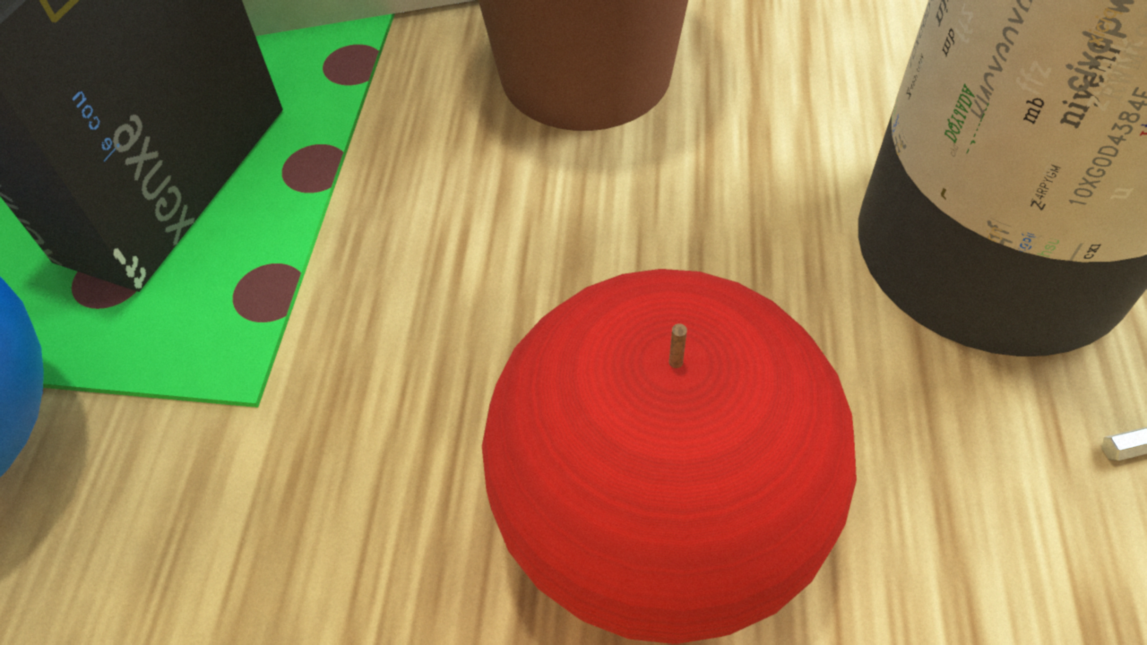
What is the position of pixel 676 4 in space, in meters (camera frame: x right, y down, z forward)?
(0.029, -0.090, 0.269)

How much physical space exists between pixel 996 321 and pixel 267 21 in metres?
0.247

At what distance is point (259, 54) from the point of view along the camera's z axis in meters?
0.284

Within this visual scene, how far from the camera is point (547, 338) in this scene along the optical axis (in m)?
0.182

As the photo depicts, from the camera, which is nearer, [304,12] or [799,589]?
[799,589]

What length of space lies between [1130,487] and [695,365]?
0.423 feet

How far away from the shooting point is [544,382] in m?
0.174

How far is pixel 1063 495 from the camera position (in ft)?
0.740

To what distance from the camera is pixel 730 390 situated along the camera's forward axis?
0.544ft

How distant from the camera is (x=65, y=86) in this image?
0.220 metres

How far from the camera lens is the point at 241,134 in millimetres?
287

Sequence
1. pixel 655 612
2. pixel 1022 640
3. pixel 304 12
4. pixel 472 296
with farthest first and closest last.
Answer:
pixel 304 12 > pixel 472 296 > pixel 1022 640 > pixel 655 612

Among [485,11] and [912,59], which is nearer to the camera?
[912,59]

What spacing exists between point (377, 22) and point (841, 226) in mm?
172

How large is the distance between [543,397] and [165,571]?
0.365ft

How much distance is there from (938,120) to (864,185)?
7.0 cm

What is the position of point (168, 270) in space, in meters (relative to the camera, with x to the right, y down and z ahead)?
(-0.114, -0.015, 0.269)

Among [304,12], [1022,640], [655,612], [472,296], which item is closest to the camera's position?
[655,612]

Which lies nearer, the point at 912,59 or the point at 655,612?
the point at 655,612

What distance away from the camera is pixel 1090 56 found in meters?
0.175

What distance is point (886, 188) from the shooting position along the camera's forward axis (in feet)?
0.801

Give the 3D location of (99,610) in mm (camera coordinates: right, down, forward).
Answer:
(-108, 66, 217)

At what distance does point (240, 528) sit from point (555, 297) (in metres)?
0.100
